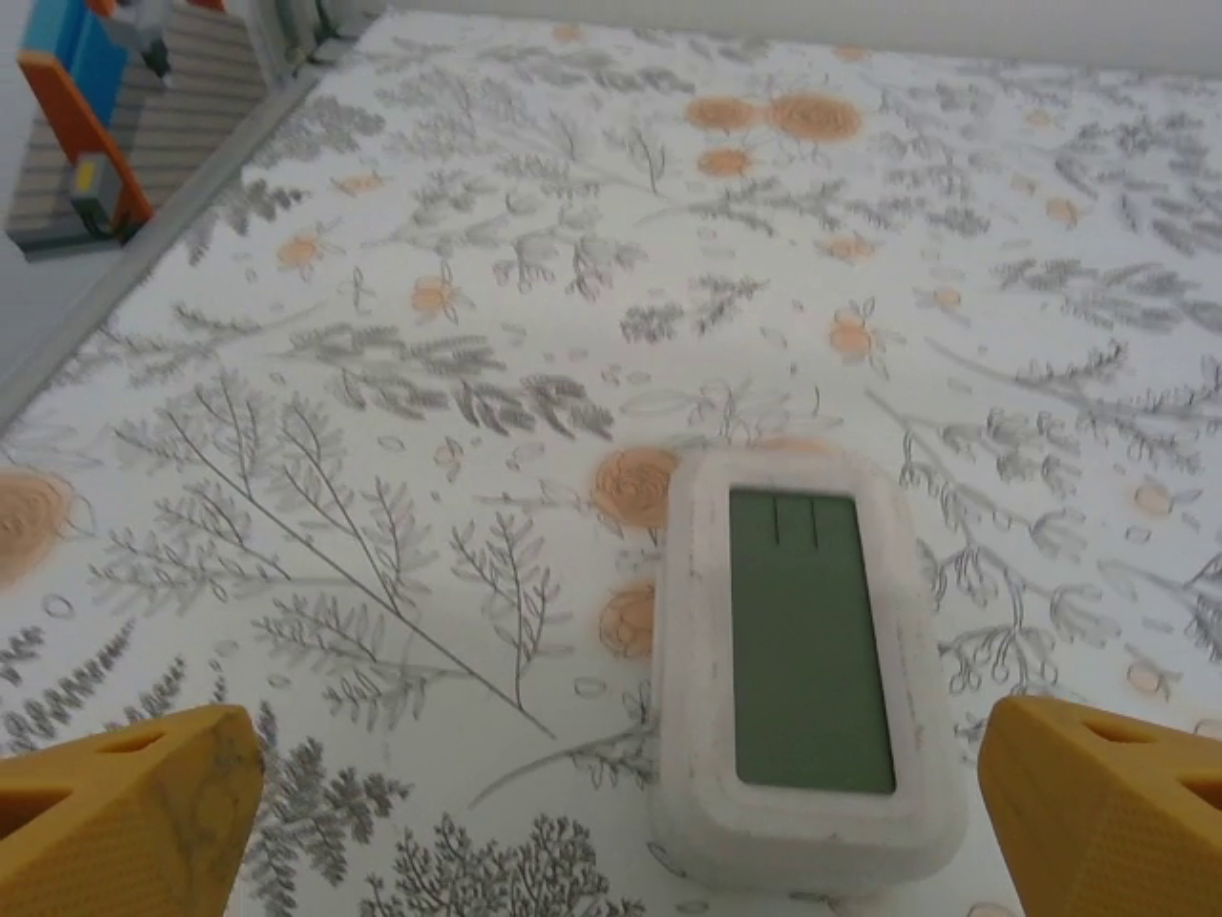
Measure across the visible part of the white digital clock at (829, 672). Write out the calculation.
True size ~ 5.5 cm
Edge pixels: (653, 670), (940, 674)
Size in the image = sqrt((940 - 653)**2 + (674 - 670)**2) = 287 px
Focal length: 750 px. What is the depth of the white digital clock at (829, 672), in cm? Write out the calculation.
Depth = focal length * true size / size in the image = 750 * 5.5 / 287 = 14.4 cm
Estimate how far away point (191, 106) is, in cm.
37.1
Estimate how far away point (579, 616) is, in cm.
18.4
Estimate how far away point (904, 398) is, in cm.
22.6
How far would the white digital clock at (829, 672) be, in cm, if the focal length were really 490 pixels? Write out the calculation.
Depth = focal length * true size / size in the image = 490 * 5.5 / 287 = 9.4 cm
